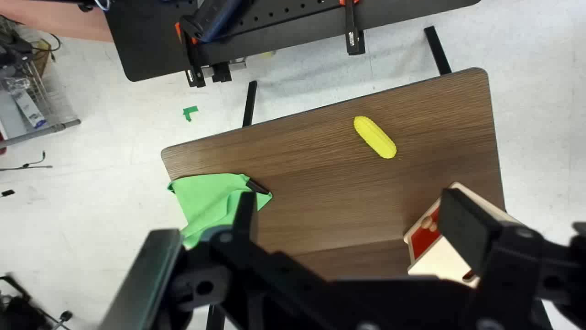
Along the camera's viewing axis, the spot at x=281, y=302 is 8.5 centimetres out.
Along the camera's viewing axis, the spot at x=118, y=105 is 150.5 centimetres out.
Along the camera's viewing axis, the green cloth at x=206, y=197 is 75.6 centimetres out.
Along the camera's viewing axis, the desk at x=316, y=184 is 66.9 centimetres out.
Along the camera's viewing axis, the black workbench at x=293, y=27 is 56.4 centimetres out.
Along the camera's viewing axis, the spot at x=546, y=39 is 106.0 centimetres out.
